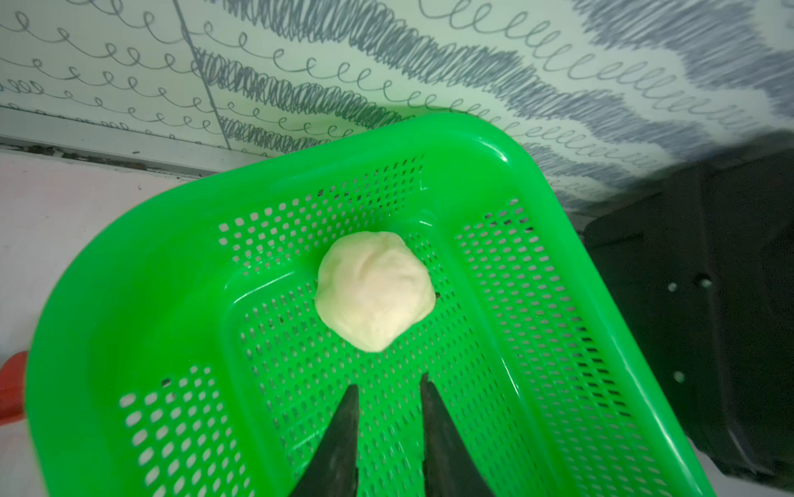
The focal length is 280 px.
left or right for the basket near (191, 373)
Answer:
Left.
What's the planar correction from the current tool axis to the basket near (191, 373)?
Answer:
11.1cm to the left, 4.3cm down.
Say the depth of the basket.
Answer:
15.5cm.
